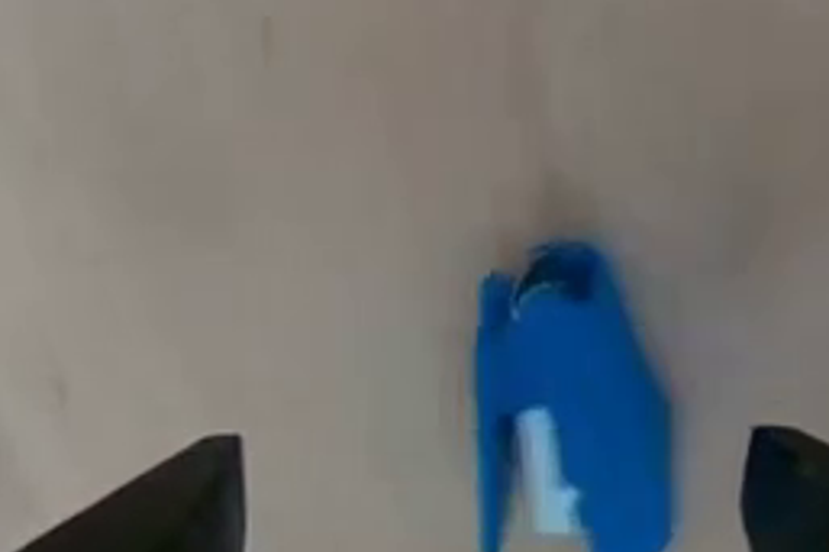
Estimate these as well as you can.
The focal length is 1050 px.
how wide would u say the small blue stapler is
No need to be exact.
24 millimetres
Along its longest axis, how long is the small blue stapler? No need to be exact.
36 millimetres
